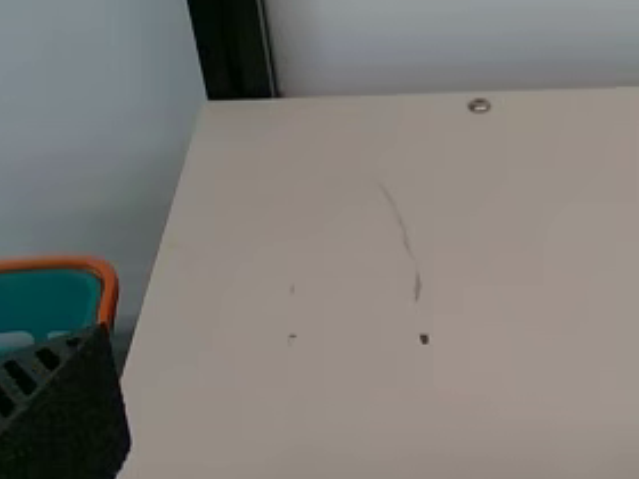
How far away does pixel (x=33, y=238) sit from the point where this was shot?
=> 0.708 metres
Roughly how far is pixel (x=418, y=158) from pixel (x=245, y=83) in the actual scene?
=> 0.136 metres
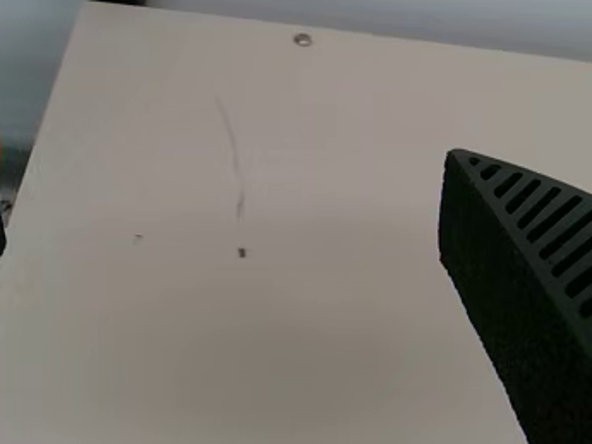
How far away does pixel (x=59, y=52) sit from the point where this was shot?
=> 0.582 metres
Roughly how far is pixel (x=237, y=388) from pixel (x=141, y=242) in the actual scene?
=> 0.097 metres
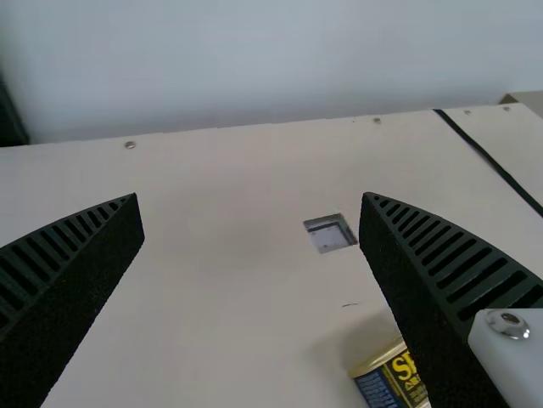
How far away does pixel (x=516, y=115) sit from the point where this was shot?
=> 0.759 metres
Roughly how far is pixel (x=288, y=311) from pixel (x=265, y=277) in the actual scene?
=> 0.046 metres
